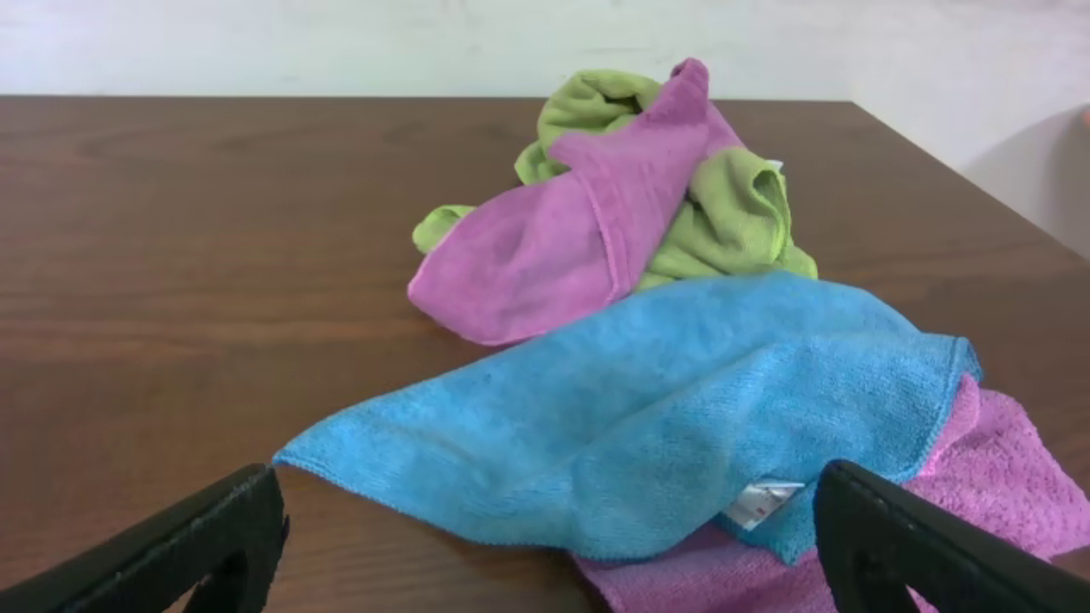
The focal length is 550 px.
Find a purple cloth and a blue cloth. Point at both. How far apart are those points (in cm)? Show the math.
Purple cloth: pixel (542, 257), depth ≈ 31.4 cm
Blue cloth: pixel (585, 443), depth ≈ 25.5 cm
Gap across the image ≈ 9.2 cm
Depth gap = 31.4 - 25.5 = 5.9 cm
Straight-line distance = √(gap across the image² + depth gap²) = √(9.2² + 5.9²) = 10.9 cm
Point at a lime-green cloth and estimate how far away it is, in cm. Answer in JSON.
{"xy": [728, 237], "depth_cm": 34.0}
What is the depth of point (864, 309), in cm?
29.8
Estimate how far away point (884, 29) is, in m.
0.63
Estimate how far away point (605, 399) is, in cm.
27.9
